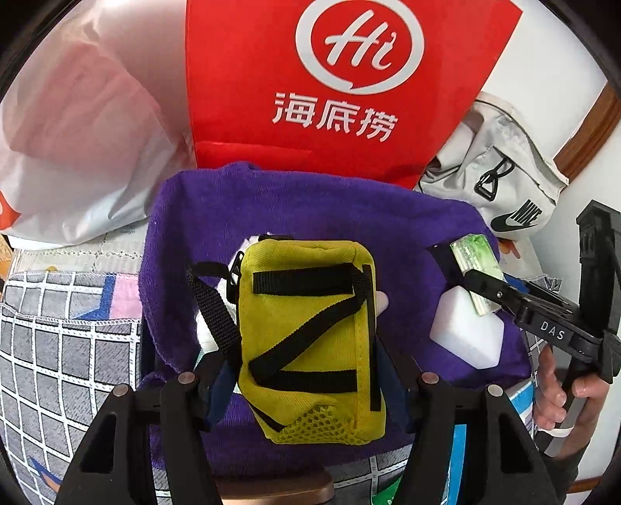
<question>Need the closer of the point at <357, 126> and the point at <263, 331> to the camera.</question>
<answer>Of the point at <357, 126> and the point at <263, 331>, nearest the camera position is the point at <263, 331>.</answer>
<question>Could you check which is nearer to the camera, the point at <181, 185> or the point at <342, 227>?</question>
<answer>Between the point at <342, 227> and the point at <181, 185>, the nearer to the camera turns out to be the point at <181, 185>.</answer>
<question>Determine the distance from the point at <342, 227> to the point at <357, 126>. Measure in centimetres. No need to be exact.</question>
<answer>distance from the point at <342, 227> to the point at <357, 126> is roughly 9 centimeters</answer>
